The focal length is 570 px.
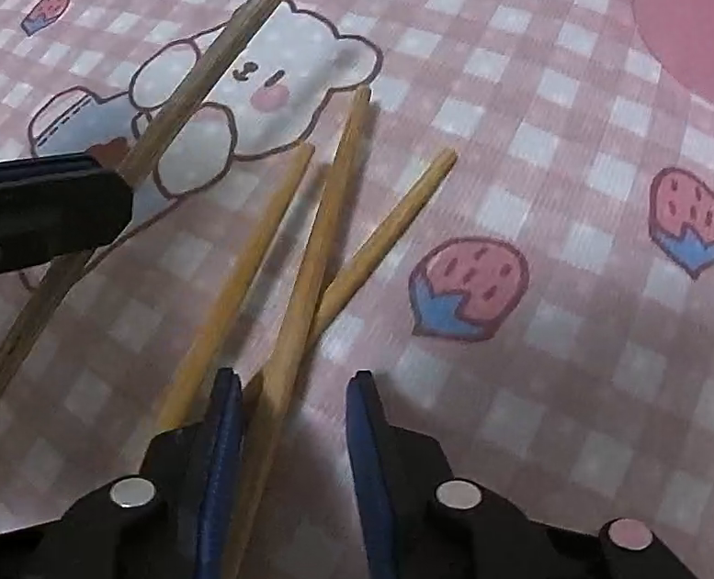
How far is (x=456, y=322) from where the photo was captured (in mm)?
136

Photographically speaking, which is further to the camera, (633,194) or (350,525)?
(633,194)

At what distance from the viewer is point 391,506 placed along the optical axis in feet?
0.27

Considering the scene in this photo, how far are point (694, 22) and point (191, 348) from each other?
0.17 m

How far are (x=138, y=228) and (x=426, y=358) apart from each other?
0.302ft

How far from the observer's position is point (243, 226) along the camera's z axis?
154mm

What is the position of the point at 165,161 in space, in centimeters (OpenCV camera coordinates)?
(-6.0, -4.0, 16.8)

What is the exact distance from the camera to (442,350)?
133mm

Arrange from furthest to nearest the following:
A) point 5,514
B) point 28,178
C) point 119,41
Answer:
point 119,41, point 5,514, point 28,178

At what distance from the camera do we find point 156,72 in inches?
7.31

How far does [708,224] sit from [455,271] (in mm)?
75

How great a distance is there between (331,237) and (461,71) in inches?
2.76

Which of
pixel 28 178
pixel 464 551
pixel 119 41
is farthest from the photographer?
pixel 119 41

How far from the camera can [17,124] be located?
188 mm

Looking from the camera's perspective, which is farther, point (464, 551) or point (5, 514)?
point (5, 514)

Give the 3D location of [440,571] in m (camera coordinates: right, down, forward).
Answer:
(0.012, 0.039, 0.071)

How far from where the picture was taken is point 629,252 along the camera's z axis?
13.6cm

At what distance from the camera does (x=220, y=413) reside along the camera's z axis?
0.337 ft

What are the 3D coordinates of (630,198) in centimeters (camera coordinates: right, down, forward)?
(7.6, -2.3, 14.2)

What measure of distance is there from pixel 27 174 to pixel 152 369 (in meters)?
0.06

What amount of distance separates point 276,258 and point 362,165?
3.6 cm

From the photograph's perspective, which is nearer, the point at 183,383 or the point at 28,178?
the point at 28,178

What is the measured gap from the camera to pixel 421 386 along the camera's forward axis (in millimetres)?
131
